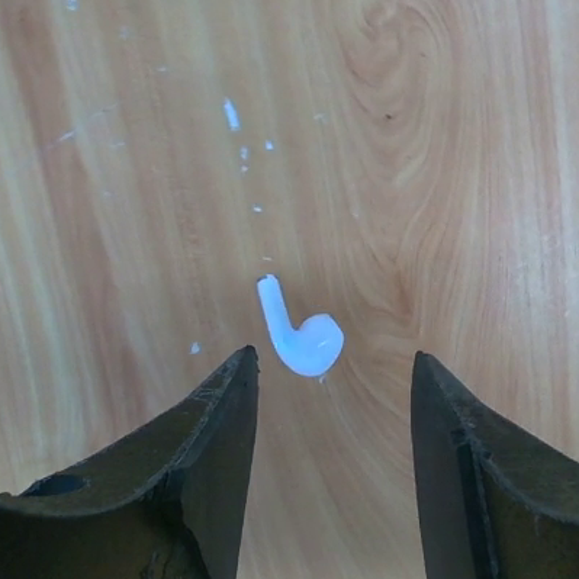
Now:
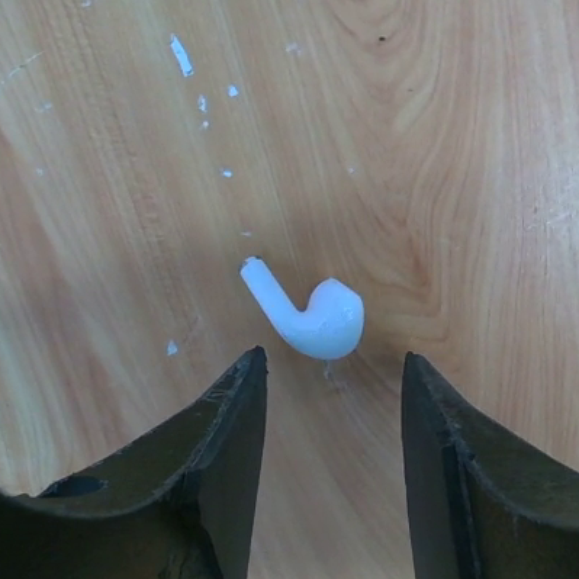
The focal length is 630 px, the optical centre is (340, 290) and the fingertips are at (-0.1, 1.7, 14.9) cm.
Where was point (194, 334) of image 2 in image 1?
[215, 337]
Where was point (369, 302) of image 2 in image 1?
[361, 323]
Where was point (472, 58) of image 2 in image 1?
[457, 137]
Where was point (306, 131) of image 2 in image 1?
[324, 181]
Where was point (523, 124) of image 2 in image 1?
[493, 190]
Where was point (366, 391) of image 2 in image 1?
[353, 397]
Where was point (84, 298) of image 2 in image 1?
[128, 300]
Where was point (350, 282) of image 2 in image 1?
[347, 305]
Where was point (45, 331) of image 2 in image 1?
[91, 325]
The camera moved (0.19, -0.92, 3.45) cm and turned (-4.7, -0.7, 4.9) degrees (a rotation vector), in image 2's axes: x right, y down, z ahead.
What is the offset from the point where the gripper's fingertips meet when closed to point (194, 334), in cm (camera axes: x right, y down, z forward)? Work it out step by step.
In image 1: (215, 337)
Lens distortion: small
With the camera's turn undone = (215, 337) rotated by (4.7, 0.7, -4.9) degrees = (226, 295)
Shift in y = 295 − 334 = -39 px
Pixels from centre = 295 − 290 = 5 px
Depth = (focal length × move down − pixels from centre × move ahead) / shift = (630 × (-0.92) − 5 × 3.45) / (-39) = (-579.6 − 17.25) / (-39) = -596.85 / (-39) = 15.3 cm
Right of the camera = (x − centre x) × depth / focal length = (194 − 340) × 15.3 / 630 = -3.5 cm
Down from the camera = (y − centre y) × depth / focal length = (334 − 290) × 15.3 / 630 = 1.1 cm
Offset = (right, down, depth) − fingertips = (-3.5, 1.1, 15.3) − (-0.1, 1.7, 14.9) = (-3.4, -0.6, 0.4) cm
Between the fingers? maybe
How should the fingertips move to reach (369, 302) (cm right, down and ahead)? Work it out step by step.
In image 1: (361, 323)
Lens distortion: small
With the camera's turn undone = (361, 323) rotated by (4.7, 0.7, -4.9) degrees = (369, 269)
Shift in y = 269 − 302 = -33 px
Pixels from centre = 269 − 290 = -21 px
Depth = (focal length × move down − pixels from centre × move ahead) / shift = (630 × (-0.92) − (-21) × 3.45) / (-33) = (-579.6 − (-72.45)) / (-33) = -507.15 / (-33) = 15.4 cm
Right of the camera = (x − centre x) × depth / focal length = (369 − 340) × 15.4 / 630 = 0.7 cm
Down from the camera = (y − centre y) × depth / focal length = (302 − 290) × 15.4 / 630 = 0.3 cm
Offset = (right, down, depth) − fingertips = (0.7, 0.3, 15.4) − (-0.1, 1.7, 14.9) = (0.8, -1.4, 0.5) cm
Between the fingers? maybe
